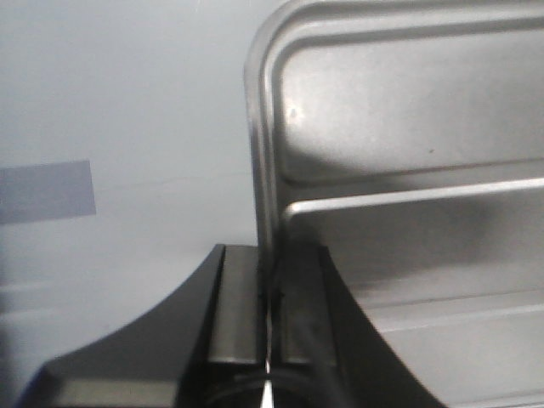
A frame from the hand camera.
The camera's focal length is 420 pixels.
Operator: distance from camera to the silver tray near (408, 127)? A rough figure will do.
Robot: Along the camera's viewing axis, the silver tray near (408, 127) is 12 cm out.
Operator: What's the camera depth reading for the spot at pixel (267, 41)? A rough figure will do.
Robot: The distance from the camera to the spot at pixel (267, 41) is 11 cm.
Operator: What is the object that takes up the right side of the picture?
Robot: a silver metal tray
Operator: What's the depth to the spot at pixel (356, 350)? A rough figure will do.
Robot: The spot at pixel (356, 350) has a depth from the camera of 7 cm.
Operator: distance from camera to the spot at pixel (262, 135)? A rough figure will do.
Robot: Relative to the camera, the spot at pixel (262, 135) sits at a depth of 11 cm.
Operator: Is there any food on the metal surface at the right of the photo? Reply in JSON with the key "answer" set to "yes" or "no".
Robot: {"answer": "no"}
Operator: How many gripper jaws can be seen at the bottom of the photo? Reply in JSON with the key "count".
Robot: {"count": 2}
